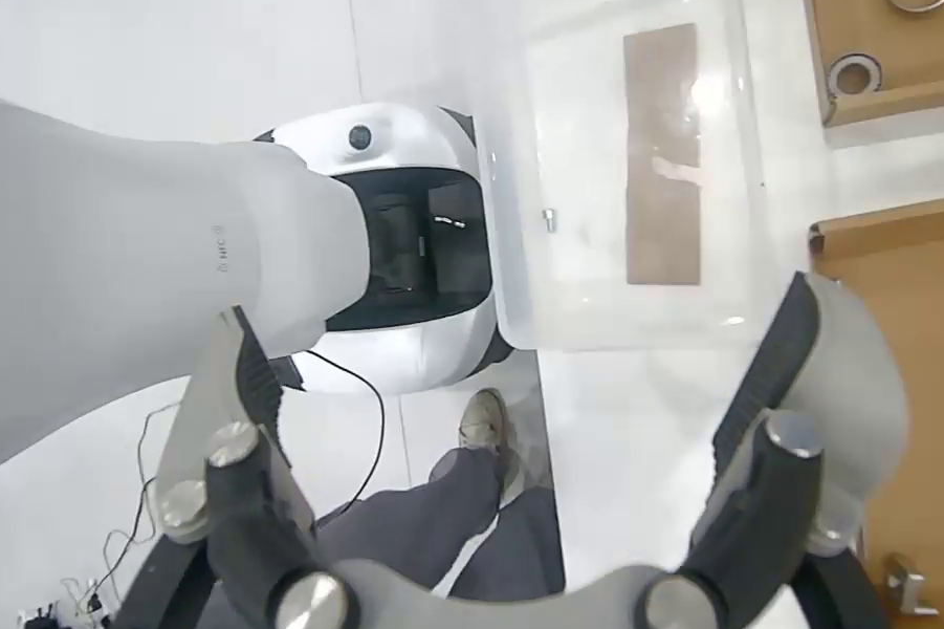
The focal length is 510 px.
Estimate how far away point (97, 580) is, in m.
2.248
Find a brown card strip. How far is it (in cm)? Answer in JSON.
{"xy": [662, 61], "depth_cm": 41.8}
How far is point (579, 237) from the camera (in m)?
0.460
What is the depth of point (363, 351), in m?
0.972
